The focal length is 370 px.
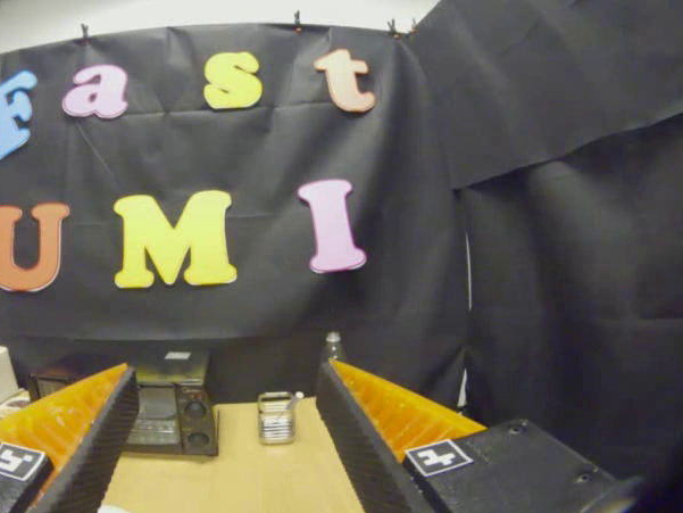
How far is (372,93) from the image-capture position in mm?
1278

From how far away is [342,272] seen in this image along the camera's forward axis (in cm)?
112.7

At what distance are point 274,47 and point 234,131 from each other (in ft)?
1.562

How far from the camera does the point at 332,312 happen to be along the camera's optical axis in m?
1.100

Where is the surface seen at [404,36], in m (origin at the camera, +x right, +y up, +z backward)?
(0.371, 1.070, -1.356)

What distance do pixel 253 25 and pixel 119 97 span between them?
65.2 cm

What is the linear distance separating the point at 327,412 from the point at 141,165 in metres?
1.105

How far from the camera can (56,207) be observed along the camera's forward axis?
848mm

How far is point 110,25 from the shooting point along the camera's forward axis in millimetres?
951

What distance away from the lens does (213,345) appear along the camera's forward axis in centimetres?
98.0

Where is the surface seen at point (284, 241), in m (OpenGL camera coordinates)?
(-0.170, 0.050, -1.087)

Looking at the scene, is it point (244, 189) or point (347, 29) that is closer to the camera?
point (244, 189)

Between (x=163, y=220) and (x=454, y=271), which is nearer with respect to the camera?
(x=163, y=220)

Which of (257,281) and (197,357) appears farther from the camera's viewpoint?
(257,281)

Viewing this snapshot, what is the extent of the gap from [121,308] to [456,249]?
109.7cm

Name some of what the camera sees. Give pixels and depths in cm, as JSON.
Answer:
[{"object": "oven", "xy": [172, 415], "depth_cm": 55.3}]

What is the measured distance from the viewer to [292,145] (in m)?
1.141

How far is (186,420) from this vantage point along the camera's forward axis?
0.549 m
